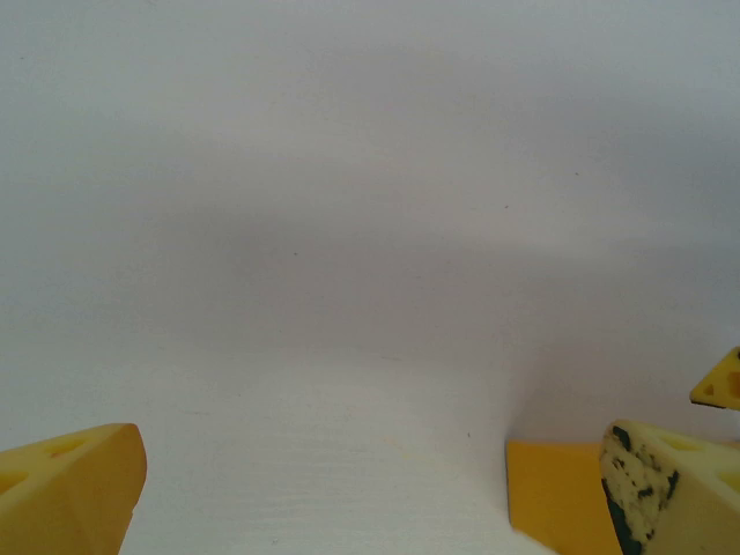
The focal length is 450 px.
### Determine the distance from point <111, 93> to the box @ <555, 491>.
approx 10.6 in

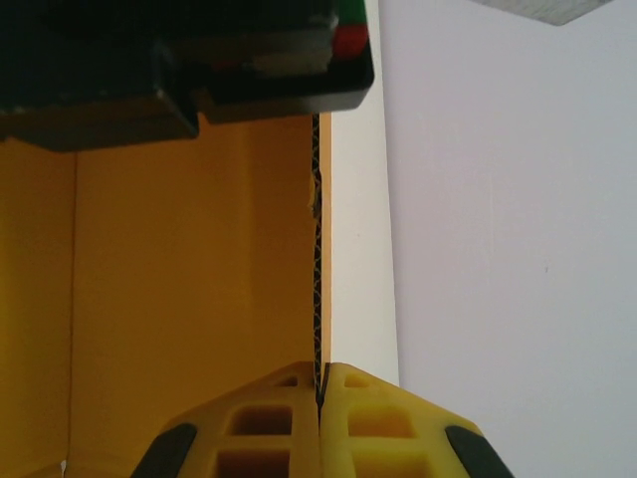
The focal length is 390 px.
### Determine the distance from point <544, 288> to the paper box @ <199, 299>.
approx 16.3 in

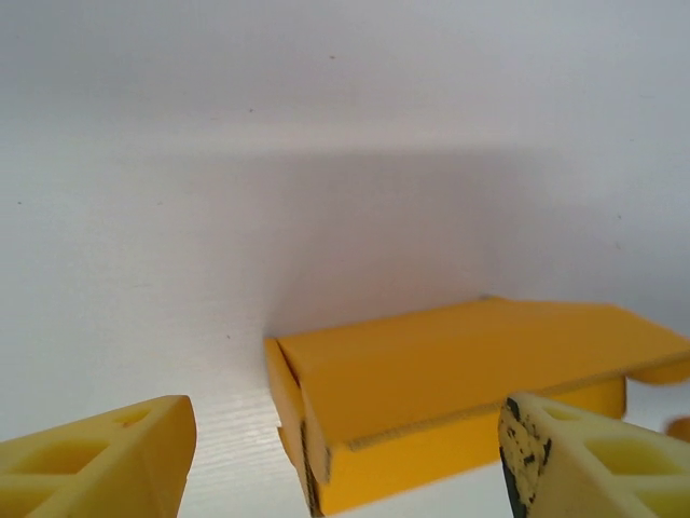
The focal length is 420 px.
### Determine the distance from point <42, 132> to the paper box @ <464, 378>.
approx 8.9 in

